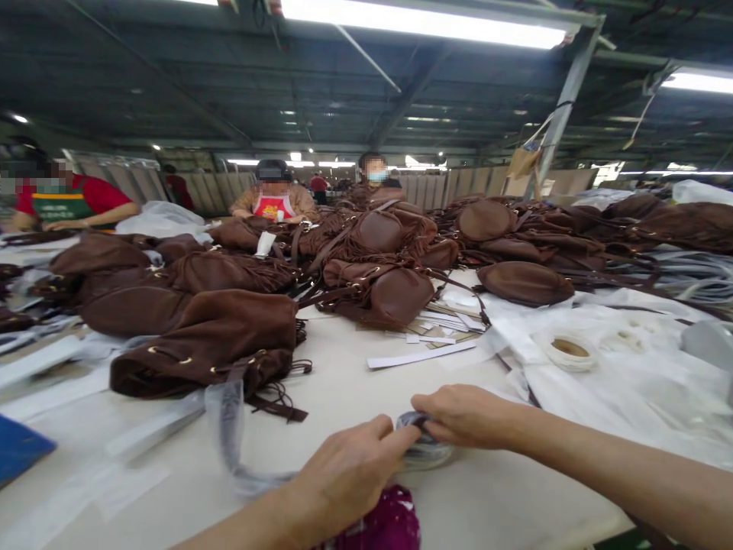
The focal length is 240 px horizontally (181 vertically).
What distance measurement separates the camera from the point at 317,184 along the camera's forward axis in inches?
292.07

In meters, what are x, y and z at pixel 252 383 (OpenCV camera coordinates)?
(-0.157, 0.200, 0.346)

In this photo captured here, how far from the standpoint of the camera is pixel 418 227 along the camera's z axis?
71.3cm

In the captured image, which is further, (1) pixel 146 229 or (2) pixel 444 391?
(1) pixel 146 229

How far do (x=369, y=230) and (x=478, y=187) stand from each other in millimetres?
2896

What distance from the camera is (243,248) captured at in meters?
0.768

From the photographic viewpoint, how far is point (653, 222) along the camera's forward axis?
0.719 m

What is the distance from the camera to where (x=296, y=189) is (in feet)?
5.562

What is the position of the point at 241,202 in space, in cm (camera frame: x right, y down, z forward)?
(-82.9, -64.5, 165.8)

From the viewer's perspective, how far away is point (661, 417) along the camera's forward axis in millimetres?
292

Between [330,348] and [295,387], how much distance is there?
10.4 centimetres

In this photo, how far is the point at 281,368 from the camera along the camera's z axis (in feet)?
1.314

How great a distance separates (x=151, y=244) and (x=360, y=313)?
2.526ft

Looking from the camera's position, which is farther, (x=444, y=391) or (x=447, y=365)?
(x=447, y=365)

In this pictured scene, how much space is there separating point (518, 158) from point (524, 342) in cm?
143.9

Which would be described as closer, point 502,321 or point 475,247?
point 502,321

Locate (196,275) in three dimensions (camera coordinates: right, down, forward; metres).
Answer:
(-0.337, 0.002, 0.502)

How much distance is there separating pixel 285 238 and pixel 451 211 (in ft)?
3.314

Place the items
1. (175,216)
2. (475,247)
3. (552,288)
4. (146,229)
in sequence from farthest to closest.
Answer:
(175,216) → (146,229) → (475,247) → (552,288)

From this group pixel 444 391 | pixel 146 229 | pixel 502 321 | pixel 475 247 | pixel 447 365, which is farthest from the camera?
pixel 146 229

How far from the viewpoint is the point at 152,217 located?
4.035 ft

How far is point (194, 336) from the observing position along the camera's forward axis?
39.9 cm

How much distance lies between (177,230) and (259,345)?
117.5 centimetres
